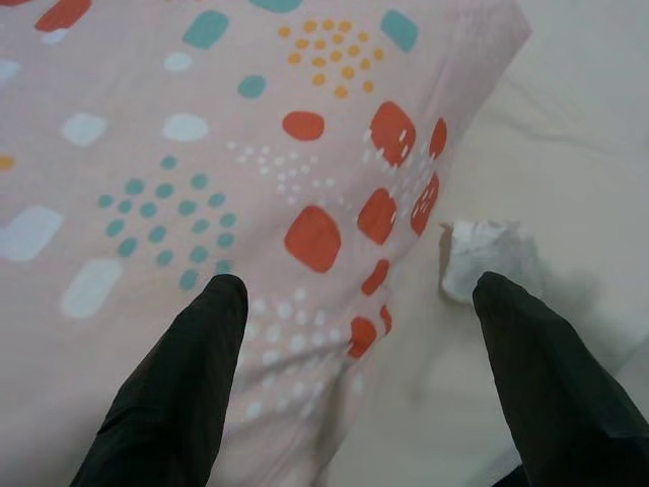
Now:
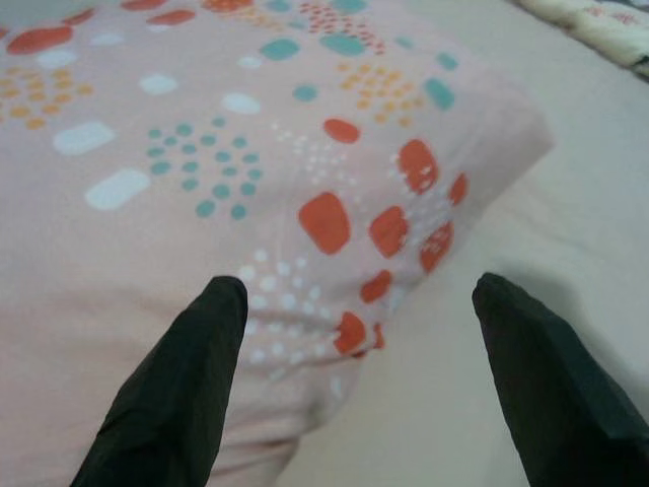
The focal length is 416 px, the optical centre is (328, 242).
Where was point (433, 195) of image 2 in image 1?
[414, 158]
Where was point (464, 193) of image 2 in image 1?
[445, 138]
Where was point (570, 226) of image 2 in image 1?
[552, 117]
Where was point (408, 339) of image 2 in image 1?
[411, 287]
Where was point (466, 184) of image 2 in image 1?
[445, 128]
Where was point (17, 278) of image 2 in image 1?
[29, 422]
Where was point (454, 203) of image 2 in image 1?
[436, 154]
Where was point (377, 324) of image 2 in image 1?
[383, 306]
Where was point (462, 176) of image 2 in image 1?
[440, 121]
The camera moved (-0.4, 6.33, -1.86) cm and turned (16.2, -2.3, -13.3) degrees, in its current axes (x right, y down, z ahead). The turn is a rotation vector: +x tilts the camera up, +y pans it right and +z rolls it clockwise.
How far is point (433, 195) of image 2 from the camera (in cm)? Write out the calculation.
In image 1: (414, 158)
Lens distortion: small
Without the rotation = (414, 158) rotated by (-16.2, 2.3, 13.3) degrees = (434, 300)
Disparity in y = 300 - 195 = 105 px
Pixels from centre = 300 - 242 = 58 px
Depth = (focal length * move down - pixels from centre * move ahead) / disparity = (416 * 6.33 - 58 * (-1.86)) / 105 = (2633.28 - (-107.88)) / 105 = 2741.16 / 105 = 26.1 cm
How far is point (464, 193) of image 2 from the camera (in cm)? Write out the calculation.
In image 1: (445, 138)
Lens distortion: small
Without the rotation = (445, 138) rotated by (-16.2, 2.3, 13.3) degrees = (468, 287)
Disparity in y = 287 - 193 = 94 px
Pixels from centre = 287 - 242 = 45 px
Depth = (focal length * move down - pixels from centre * move ahead) / disparity = (416 * 6.33 - 45 * (-1.86)) / 94 = (2633.28 - (-83.7)) / 94 = 2716.98 / 94 = 28.9 cm
